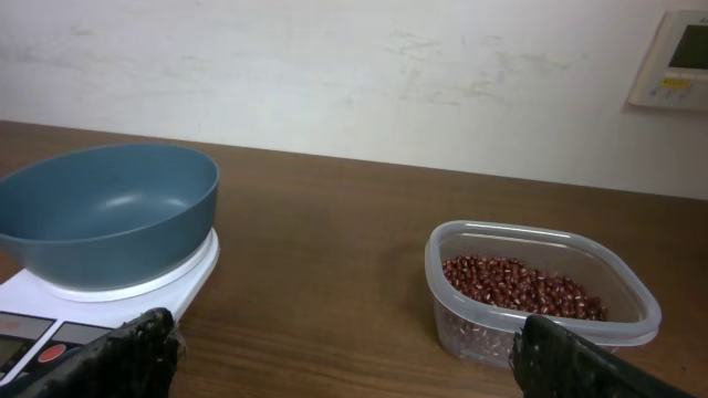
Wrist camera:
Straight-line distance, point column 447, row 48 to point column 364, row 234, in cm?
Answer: 31.1
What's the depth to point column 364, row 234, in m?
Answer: 0.434
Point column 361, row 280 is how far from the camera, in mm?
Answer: 364
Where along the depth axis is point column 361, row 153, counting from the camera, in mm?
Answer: 626
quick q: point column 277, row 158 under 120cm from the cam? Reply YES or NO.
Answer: YES
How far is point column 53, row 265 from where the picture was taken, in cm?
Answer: 23.9
